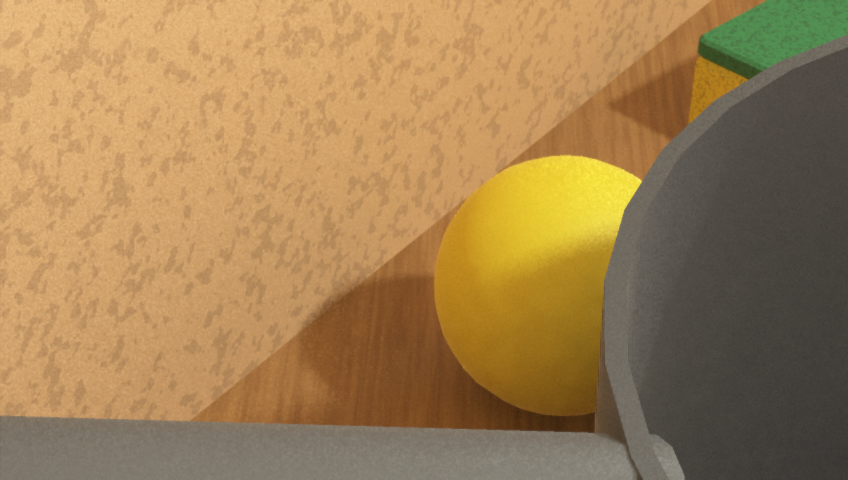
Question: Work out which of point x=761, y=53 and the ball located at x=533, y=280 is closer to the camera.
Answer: The ball located at x=533, y=280

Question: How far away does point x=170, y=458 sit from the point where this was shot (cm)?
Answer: 18.8 cm

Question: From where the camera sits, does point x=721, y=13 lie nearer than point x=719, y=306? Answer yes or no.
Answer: No

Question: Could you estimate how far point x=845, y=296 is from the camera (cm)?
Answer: 32.1 cm

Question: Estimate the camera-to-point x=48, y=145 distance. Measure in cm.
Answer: 30.6 cm

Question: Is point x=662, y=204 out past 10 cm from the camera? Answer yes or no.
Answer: Yes

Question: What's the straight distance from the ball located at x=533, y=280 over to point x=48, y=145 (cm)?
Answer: 10.1 cm

